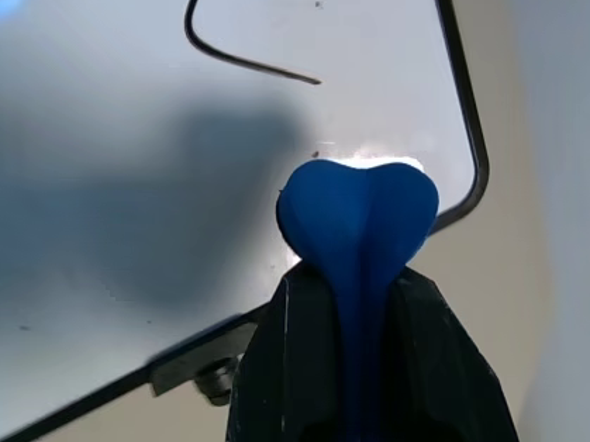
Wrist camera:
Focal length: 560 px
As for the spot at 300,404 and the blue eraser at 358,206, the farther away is the blue eraser at 358,206.
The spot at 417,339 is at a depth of 9.1 centimetres.
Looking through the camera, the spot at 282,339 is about 9.1 centimetres away.
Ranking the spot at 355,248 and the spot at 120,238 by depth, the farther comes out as the spot at 120,238.
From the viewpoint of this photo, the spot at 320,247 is 11.2 centimetres away.
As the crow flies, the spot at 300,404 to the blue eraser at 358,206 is 4.9 centimetres.
